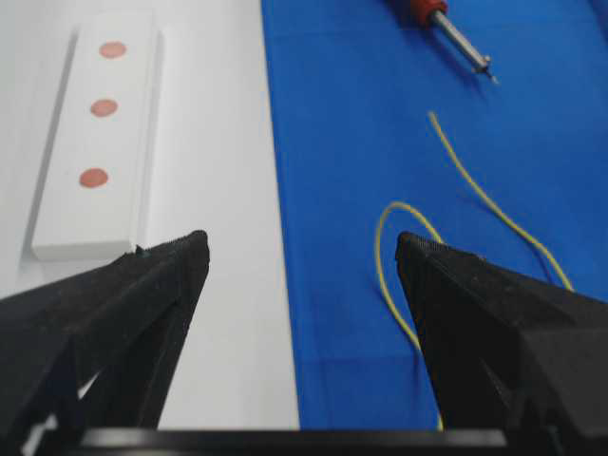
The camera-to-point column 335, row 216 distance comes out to 395 mm.
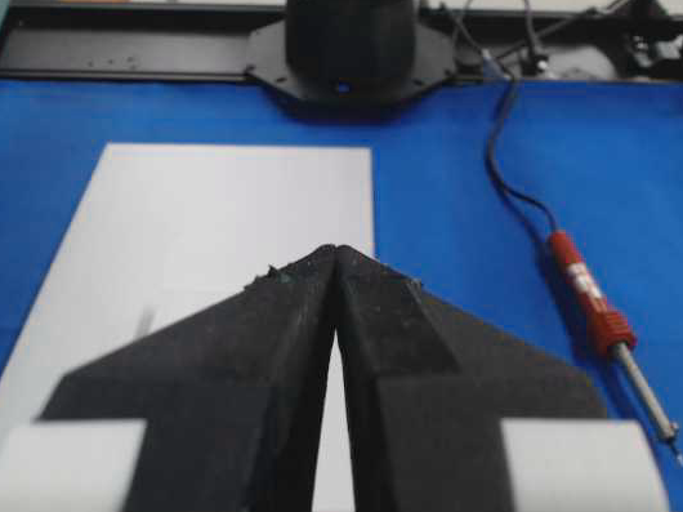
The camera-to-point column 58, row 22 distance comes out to 872 mm.
